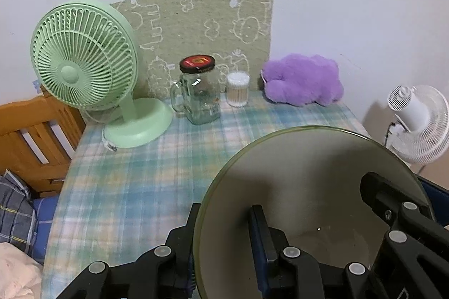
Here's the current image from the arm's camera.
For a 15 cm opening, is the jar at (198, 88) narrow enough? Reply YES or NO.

YES

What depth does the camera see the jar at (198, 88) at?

approx. 41.7 cm

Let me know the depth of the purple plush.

approx. 49.7 cm

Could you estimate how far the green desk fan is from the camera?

approx. 23.4 cm

